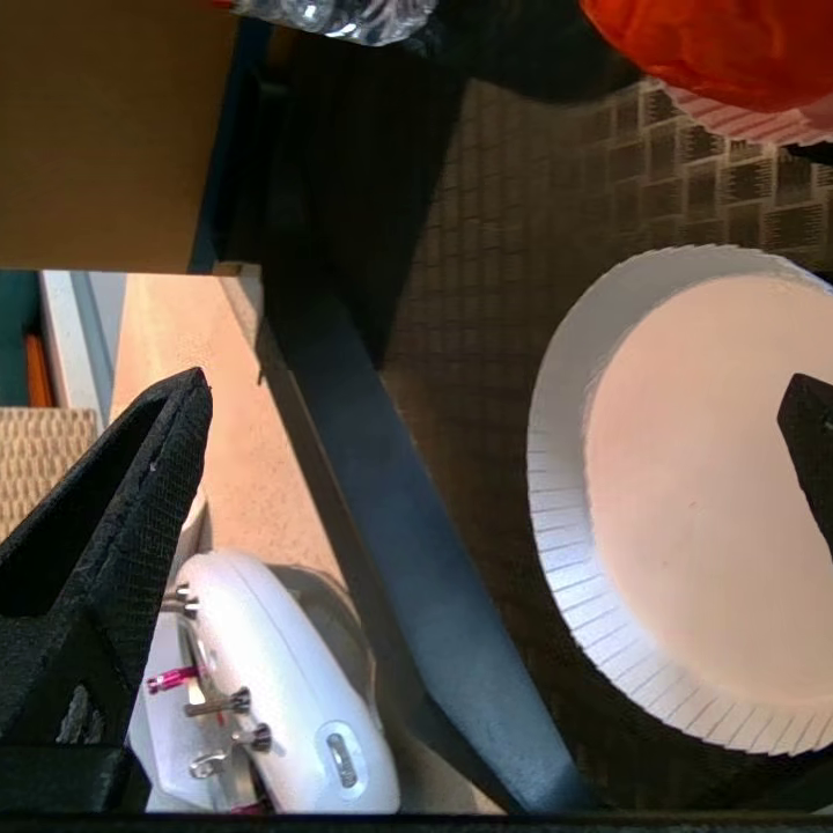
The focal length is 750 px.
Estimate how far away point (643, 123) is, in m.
0.18
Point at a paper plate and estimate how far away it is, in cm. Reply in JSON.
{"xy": [684, 553], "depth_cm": 17.2}
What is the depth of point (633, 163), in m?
0.18
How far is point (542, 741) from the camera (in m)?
0.22
